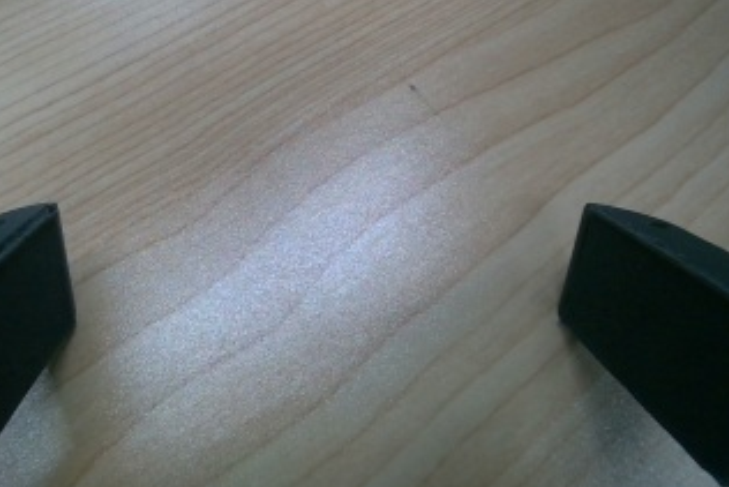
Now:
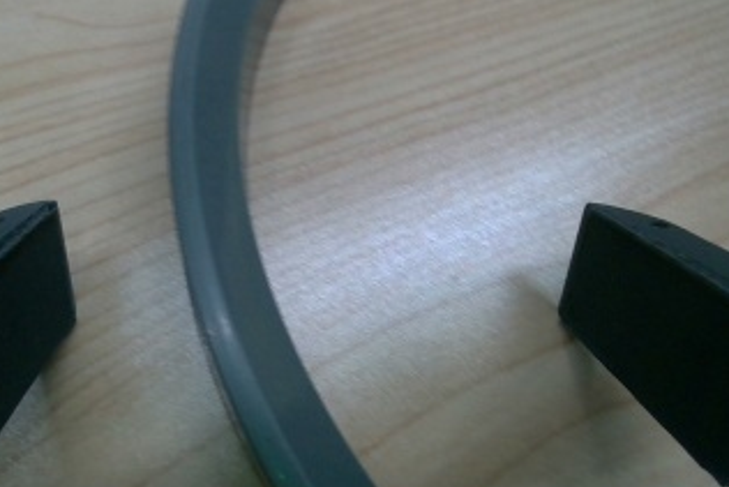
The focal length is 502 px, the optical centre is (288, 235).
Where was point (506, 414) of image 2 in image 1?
[109, 397]
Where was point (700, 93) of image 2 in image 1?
[320, 38]
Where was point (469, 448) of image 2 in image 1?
[70, 441]
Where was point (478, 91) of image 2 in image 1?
[99, 80]
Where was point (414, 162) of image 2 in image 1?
[27, 166]
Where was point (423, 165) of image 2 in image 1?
[37, 166]
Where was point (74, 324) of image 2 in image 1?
on the gripper
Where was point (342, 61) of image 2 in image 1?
out of view
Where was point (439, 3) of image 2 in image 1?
[64, 0]
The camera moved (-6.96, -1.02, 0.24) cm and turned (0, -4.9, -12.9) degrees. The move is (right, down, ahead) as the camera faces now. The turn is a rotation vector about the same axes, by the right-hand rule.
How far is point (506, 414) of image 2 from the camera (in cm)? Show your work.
Same point in image 1: (109, 397)
Lens distortion: small
With the camera's turn undone = (109, 397) rotated by (0, 4.9, 12.9) degrees = (125, 354)
Parallax in x = 125 - 506 = -381 px
Pixels from centre = 125 - 288 = -163 px
Depth = (focal length × move right - pixels from centre × move ahead) / parallax = (502 × (-6.96) - (-163) × 0.24) / (-381) = (-3493.92 - (-39.12)) / (-381) = -3454.8 / (-381) = 9.1 cm
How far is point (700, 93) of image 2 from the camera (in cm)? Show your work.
Same point in image 1: (320, 38)
Lens distortion: small
With the camera's turn undone = (320, 38) rotated by (0, 4.9, 12.9) degrees = (407, 53)
Parallax in x = 407 - 700 = -293 px
Pixels from centre = 407 - 288 = 119 px
Depth = (focal length × move right - pixels from centre × move ahead) / parallax = (502 × (-6.96) - 119 × 0.24) / (-293) = (-3493.92 - 28.56) / (-293) = -3522.48 / (-293) = 12.0 cm
